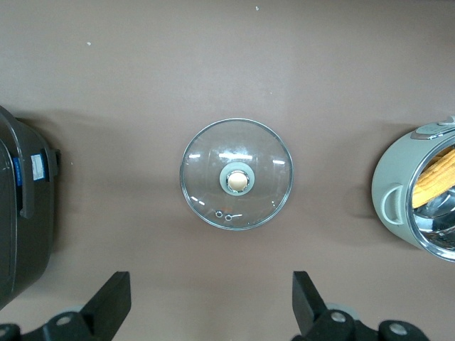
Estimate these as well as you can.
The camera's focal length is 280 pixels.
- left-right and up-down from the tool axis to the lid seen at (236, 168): Right: 2.3 cm / up: 3.8 cm.
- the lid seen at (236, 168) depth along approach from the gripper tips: 39.5 cm.
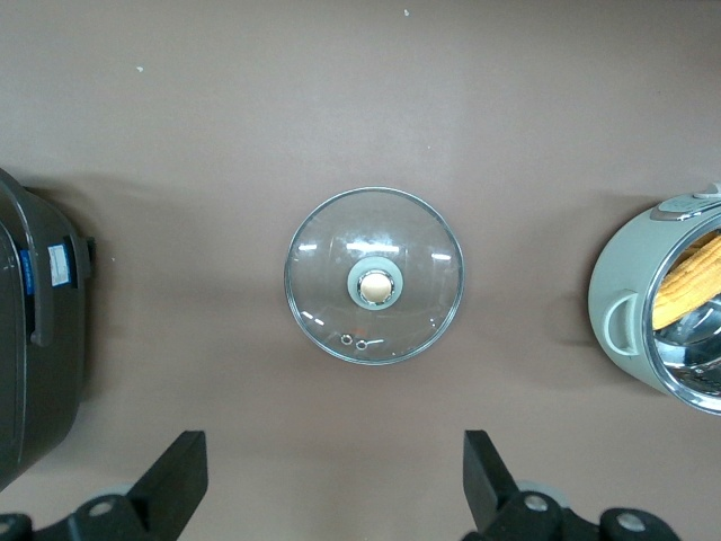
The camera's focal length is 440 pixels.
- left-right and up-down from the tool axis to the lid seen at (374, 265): Right: 2.3 cm / up: 4.0 cm.
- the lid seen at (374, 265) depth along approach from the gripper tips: 39.6 cm.
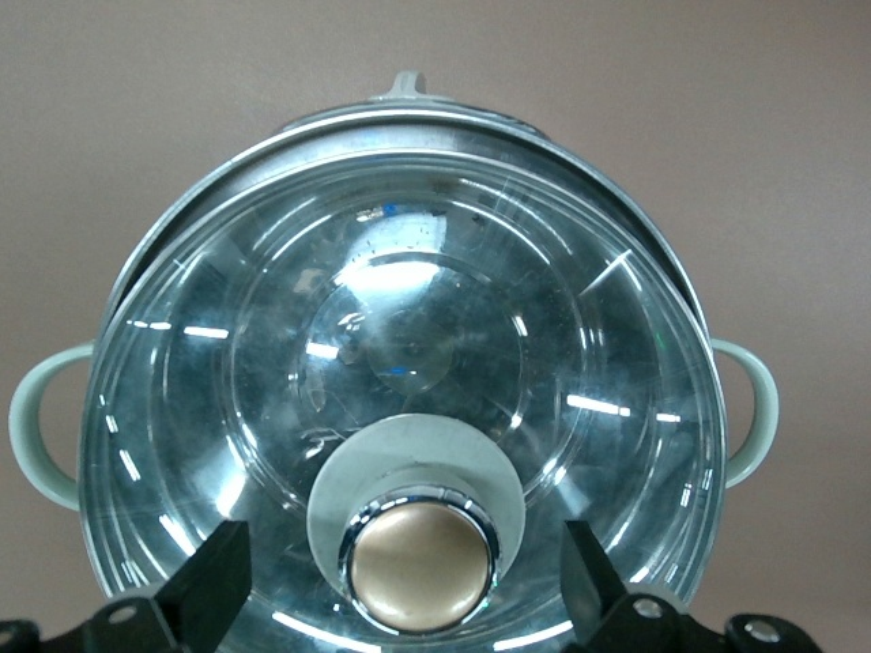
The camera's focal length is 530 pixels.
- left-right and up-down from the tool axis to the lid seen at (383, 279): Left: 1.1 cm / up: 7.9 cm.
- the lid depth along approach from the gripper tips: 4.2 cm.
